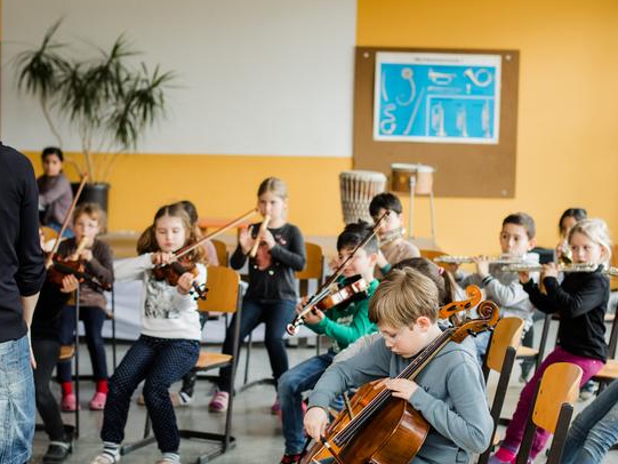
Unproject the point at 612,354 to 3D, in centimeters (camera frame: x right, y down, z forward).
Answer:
(136, 55, 423)

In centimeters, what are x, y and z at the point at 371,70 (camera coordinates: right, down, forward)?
(51, -133, 770)

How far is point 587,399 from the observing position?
4.67 meters

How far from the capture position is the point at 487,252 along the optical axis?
781 centimetres

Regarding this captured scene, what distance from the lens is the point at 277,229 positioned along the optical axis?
4.51 m

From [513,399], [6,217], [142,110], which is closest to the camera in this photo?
[6,217]

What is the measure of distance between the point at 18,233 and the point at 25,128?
19.6 feet

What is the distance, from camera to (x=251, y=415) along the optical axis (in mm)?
4321

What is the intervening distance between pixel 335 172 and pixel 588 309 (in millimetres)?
4495

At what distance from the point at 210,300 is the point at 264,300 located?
494 mm

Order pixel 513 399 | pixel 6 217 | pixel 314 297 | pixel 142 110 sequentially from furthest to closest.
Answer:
pixel 142 110 > pixel 513 399 > pixel 314 297 > pixel 6 217

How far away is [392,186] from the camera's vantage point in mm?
6874

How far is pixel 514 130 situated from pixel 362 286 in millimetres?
4763

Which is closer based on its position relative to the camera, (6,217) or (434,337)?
(6,217)

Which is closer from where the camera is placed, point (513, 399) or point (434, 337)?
point (434, 337)

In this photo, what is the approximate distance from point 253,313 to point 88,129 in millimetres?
3879

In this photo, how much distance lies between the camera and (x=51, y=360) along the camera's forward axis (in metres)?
3.62

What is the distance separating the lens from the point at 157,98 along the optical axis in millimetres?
7628

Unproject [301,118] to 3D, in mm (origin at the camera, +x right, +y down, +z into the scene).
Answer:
(-68, -944, 7756)

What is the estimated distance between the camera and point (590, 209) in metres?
7.85

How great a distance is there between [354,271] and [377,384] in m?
1.22

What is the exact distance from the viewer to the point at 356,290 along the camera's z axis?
3.35 m

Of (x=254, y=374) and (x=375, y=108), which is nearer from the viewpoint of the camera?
(x=254, y=374)
